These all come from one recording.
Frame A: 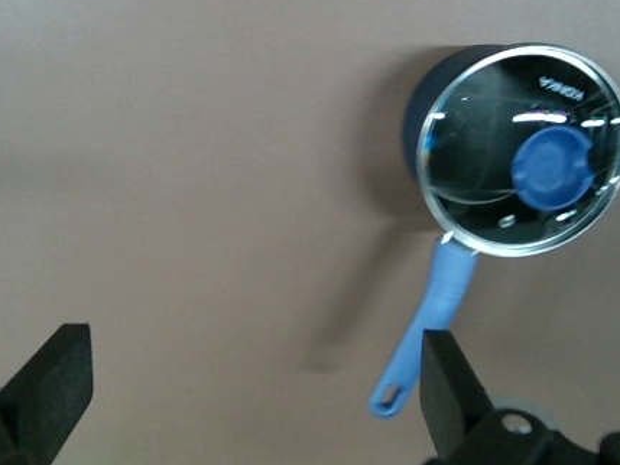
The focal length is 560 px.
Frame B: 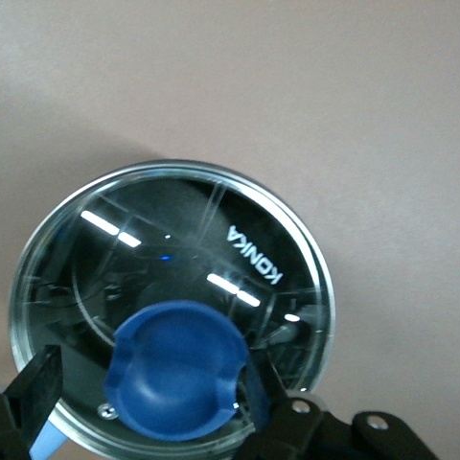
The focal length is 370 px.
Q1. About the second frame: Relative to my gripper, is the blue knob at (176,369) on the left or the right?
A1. right

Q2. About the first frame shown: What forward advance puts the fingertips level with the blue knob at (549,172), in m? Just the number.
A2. 0.245

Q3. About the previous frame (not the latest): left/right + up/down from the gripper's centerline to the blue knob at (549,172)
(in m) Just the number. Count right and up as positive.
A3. [+0.197, +0.024]

